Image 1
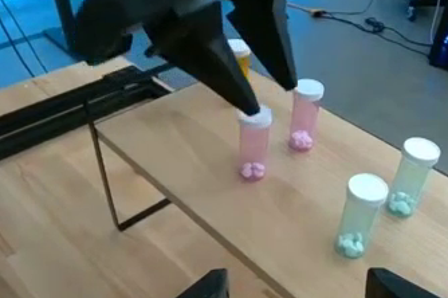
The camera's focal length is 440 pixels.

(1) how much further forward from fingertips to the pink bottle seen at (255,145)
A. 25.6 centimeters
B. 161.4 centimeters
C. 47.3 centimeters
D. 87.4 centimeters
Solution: A
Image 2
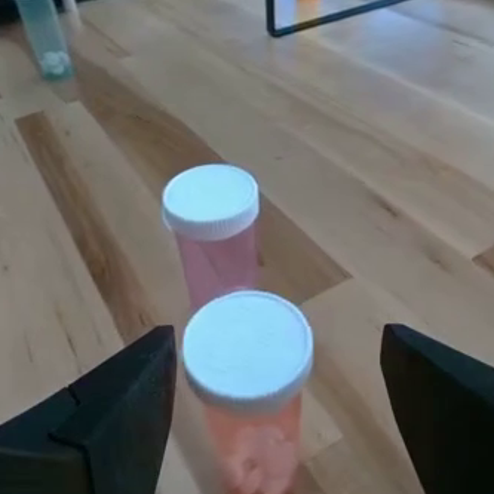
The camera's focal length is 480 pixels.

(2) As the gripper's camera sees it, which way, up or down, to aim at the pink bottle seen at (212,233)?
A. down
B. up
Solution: B
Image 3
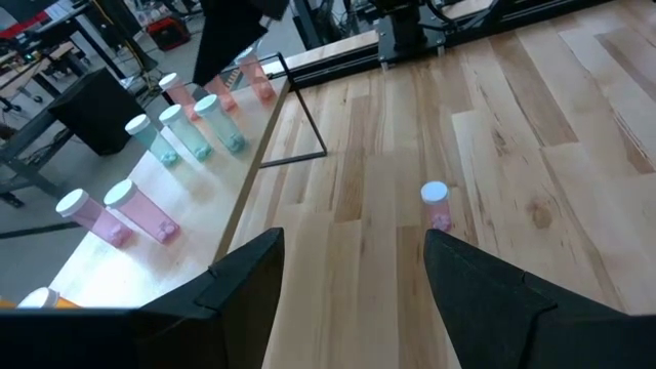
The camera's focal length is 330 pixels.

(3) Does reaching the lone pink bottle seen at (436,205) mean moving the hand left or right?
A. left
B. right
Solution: B
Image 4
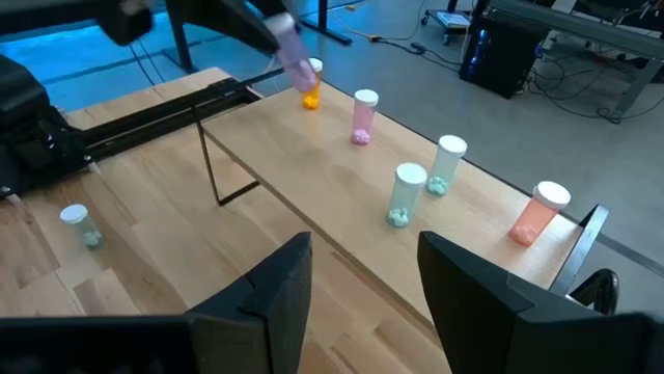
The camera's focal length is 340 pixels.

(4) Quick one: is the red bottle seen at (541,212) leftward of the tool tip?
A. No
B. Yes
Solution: A
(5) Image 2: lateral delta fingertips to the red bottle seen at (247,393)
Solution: Left: 0.9 centimeters
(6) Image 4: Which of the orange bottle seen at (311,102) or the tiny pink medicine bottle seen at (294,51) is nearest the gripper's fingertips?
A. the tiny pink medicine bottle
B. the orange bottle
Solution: A
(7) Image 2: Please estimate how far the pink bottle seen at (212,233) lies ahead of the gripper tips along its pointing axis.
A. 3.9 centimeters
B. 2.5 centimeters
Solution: B
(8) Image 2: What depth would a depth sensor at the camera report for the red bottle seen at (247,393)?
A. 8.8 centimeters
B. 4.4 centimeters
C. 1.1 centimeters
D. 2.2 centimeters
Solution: A
